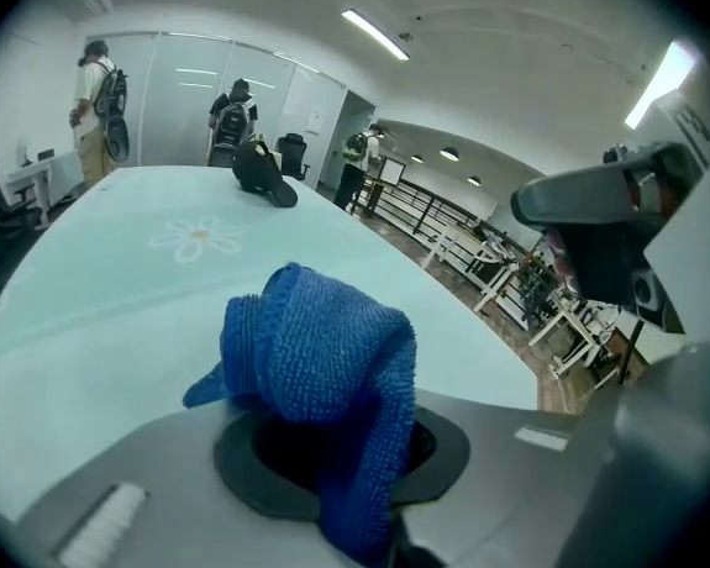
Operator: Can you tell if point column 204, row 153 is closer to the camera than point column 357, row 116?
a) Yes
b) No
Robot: a) Yes
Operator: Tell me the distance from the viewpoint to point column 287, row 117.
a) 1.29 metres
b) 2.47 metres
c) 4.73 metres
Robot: b) 2.47 metres
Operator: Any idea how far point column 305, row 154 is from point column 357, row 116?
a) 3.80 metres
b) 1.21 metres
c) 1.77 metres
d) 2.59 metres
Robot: c) 1.77 metres
